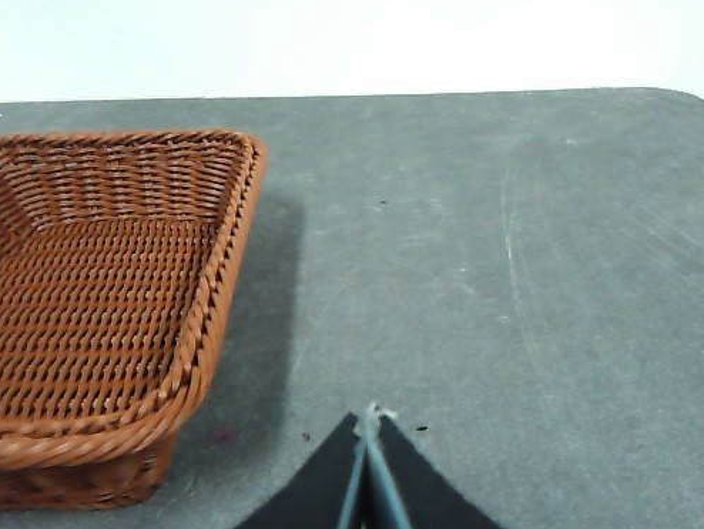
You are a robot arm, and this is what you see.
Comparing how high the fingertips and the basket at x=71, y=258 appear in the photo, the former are lower.
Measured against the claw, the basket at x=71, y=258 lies left.
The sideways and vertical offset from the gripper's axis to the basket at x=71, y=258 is 18.4 cm left and 4.5 cm down.
